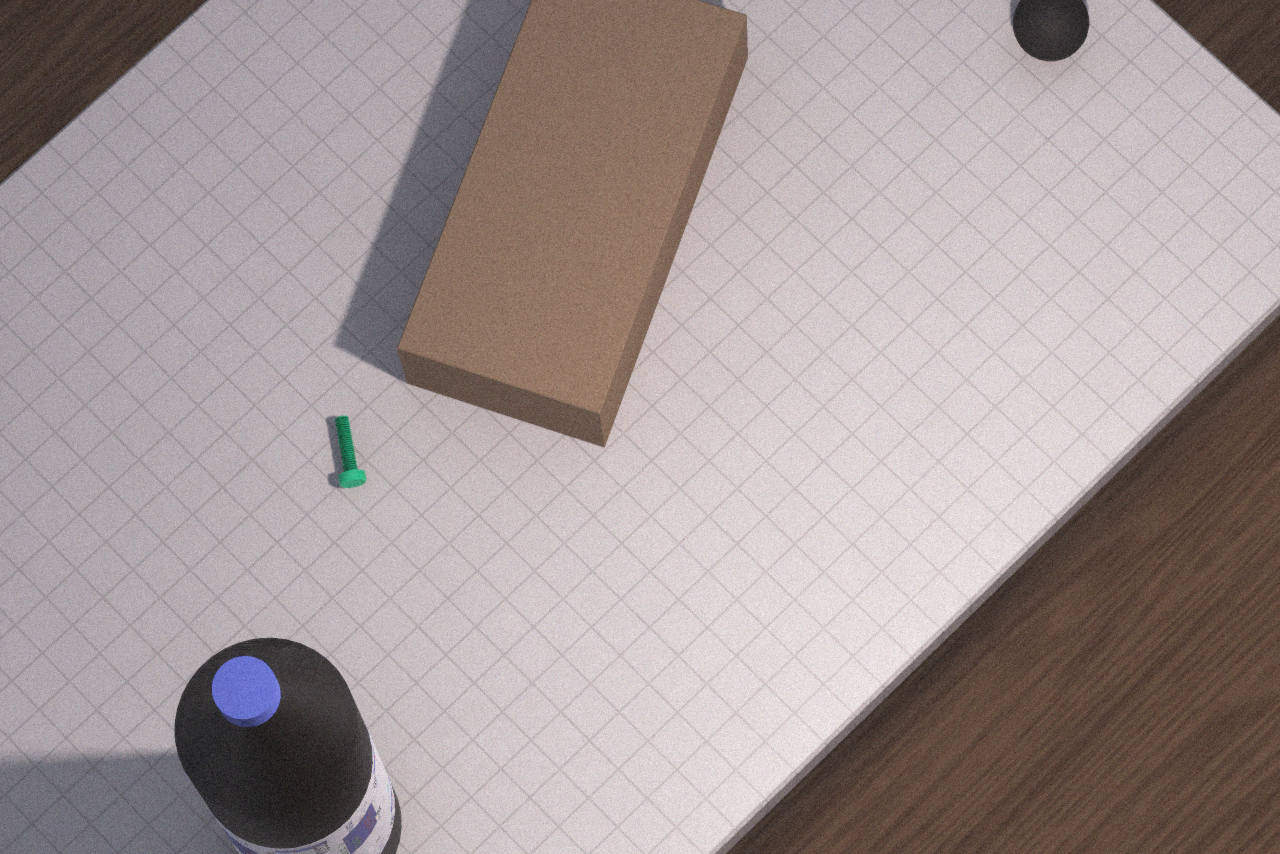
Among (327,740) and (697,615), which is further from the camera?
(697,615)

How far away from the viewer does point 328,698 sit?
6.267 ft

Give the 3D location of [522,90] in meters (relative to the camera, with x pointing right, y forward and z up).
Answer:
(-0.065, 2.204, 0.185)

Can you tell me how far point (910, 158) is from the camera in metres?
2.251

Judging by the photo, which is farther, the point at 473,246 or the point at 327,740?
the point at 473,246

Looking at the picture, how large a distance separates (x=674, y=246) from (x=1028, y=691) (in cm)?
81.0

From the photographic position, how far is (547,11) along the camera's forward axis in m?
2.217

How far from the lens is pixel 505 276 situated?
7.125 feet

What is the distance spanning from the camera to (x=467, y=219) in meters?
2.182

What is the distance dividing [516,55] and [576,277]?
0.441ft

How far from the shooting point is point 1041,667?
2.936 meters

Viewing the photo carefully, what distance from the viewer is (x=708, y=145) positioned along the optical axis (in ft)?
7.310

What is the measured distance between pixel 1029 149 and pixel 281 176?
421 millimetres

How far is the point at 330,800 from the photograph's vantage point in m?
1.936

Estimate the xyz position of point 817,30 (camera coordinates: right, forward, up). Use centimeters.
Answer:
(10.1, 227.6, 22.5)

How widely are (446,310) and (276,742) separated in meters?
0.362
